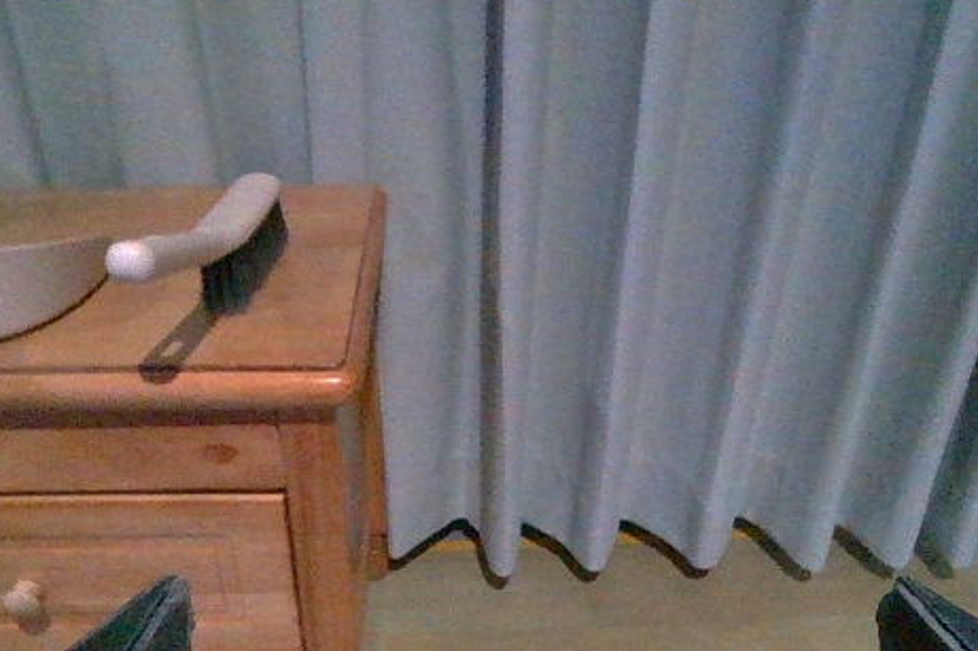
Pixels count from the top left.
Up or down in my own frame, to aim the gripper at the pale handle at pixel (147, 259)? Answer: Down.
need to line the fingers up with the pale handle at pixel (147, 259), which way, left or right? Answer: left
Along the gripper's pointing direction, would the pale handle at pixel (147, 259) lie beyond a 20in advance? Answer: No.
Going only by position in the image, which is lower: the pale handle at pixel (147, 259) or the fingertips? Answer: The fingertips.
